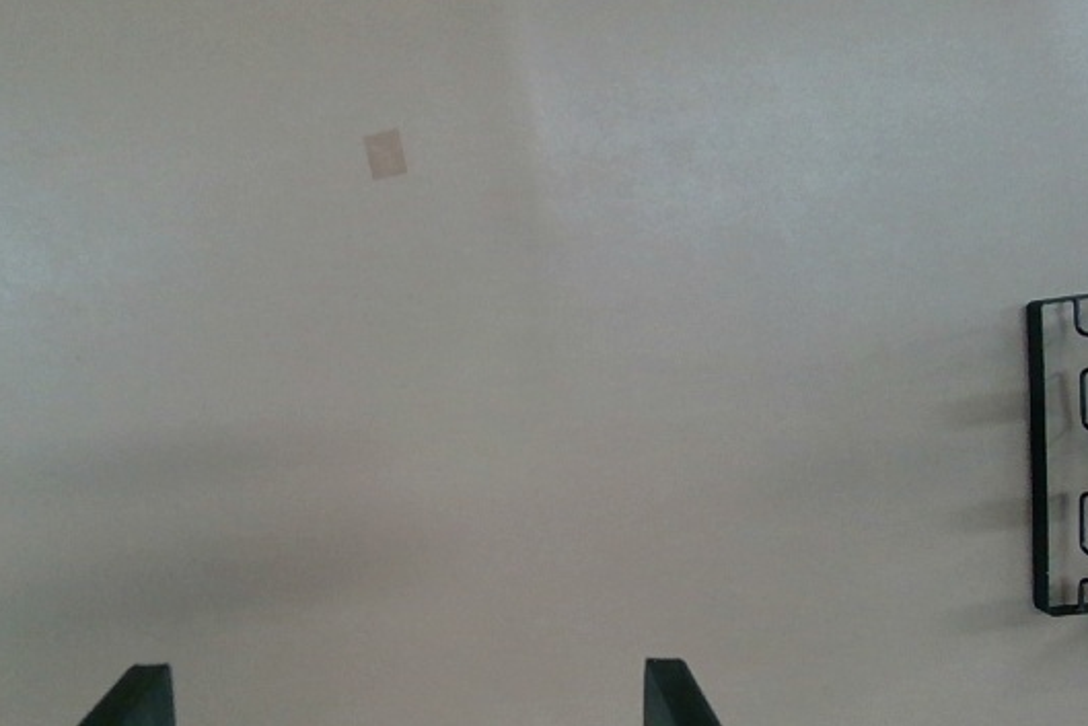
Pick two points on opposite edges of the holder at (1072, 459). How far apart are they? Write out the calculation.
Real size ≈ 22.9 cm
Opposite edges: (1069, 297), (1069, 613)
Size in the image = 613 - 297 = 316 px
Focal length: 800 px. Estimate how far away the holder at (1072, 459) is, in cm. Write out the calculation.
Depth = focal length × real size / size in the image = 800 × 22.9 / 316 = 58.0 cm
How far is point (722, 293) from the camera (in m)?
0.548
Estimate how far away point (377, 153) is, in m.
0.534
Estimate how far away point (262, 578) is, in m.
0.567
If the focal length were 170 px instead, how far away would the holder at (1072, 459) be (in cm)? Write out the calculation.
Depth = focal length × real size / size in the image = 170 × 22.9 / 316 = 12.3 cm
